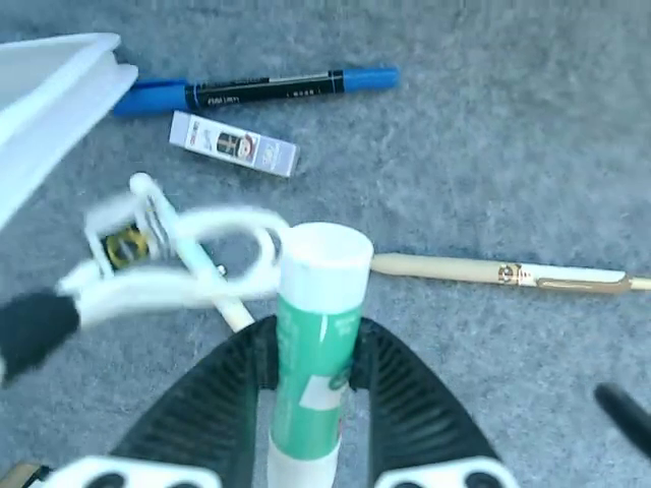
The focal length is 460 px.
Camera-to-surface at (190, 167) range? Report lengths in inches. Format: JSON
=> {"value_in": 9.3}
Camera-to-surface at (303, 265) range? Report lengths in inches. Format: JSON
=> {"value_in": 4.2}
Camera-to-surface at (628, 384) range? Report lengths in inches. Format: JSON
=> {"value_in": 9.6}
